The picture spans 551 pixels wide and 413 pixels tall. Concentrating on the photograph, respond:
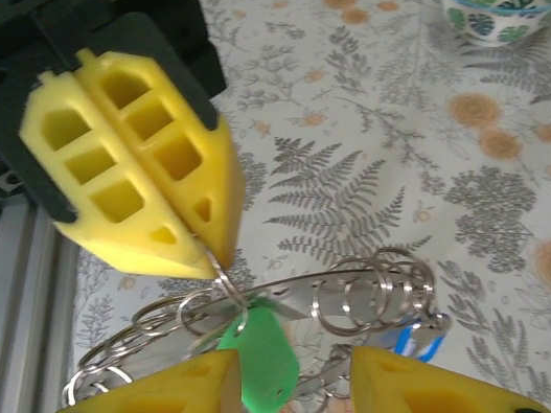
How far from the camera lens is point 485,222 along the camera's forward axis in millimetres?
265

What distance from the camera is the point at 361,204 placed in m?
0.287

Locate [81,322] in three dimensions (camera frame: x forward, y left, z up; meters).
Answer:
(0.263, 0.124, -0.074)

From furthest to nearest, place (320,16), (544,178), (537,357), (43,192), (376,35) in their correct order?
(320,16)
(376,35)
(544,178)
(537,357)
(43,192)

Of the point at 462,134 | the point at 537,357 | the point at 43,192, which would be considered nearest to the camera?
the point at 43,192

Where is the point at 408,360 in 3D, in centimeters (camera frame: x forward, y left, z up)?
(7.9, -2.6, -3.0)

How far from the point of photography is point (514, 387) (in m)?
0.206

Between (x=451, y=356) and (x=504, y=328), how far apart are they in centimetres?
3.5

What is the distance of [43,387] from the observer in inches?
9.78

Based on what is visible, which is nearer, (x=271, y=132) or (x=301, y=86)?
(x=271, y=132)

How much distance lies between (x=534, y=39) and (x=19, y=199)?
471 millimetres

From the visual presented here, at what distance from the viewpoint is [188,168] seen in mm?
114

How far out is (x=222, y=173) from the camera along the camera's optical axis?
4.32 inches

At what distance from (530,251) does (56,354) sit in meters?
0.305

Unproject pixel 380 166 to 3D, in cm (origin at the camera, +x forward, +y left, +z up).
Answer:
(30.4, -7.8, 3.0)

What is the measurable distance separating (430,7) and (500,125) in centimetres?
18.0

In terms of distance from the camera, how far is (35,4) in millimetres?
115

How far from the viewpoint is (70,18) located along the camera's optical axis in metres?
0.112

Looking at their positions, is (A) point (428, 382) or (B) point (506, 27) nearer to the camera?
(A) point (428, 382)

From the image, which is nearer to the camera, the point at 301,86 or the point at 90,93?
the point at 90,93

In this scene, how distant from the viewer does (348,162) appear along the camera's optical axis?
31.1 cm

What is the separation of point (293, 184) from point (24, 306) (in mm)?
203
